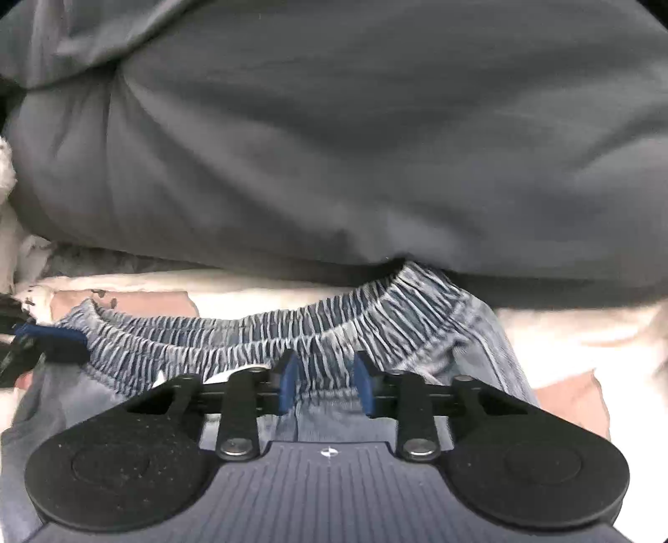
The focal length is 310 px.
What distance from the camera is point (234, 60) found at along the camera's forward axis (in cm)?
15.3

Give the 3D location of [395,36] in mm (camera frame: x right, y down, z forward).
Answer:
(37, -144, 136)

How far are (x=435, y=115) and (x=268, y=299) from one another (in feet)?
0.616

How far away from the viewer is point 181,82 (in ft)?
0.532

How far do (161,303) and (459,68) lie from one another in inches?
11.52

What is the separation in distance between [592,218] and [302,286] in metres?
0.245

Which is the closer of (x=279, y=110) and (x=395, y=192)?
(x=279, y=110)

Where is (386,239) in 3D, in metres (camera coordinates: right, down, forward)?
(0.038, -0.032, 0.209)

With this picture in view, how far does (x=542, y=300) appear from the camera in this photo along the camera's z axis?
0.183 m

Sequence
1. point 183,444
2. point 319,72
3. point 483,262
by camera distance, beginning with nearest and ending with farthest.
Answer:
point 183,444 → point 319,72 → point 483,262

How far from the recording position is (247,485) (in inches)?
1.88

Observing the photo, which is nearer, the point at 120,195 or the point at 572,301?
the point at 572,301

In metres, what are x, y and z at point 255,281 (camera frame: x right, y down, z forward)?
(-0.065, -0.005, 0.269)

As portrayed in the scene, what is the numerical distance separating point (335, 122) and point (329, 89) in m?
0.022

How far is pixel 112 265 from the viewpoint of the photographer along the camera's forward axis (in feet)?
0.958

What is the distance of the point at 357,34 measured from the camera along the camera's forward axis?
0.452 ft

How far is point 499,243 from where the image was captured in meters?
0.175

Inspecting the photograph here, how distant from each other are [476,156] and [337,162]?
0.092 meters

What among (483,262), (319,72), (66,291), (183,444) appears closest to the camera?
(183,444)

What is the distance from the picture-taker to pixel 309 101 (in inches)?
6.73

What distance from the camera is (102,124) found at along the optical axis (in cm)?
18.7

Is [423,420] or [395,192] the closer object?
[423,420]

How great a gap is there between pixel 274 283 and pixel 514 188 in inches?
7.99
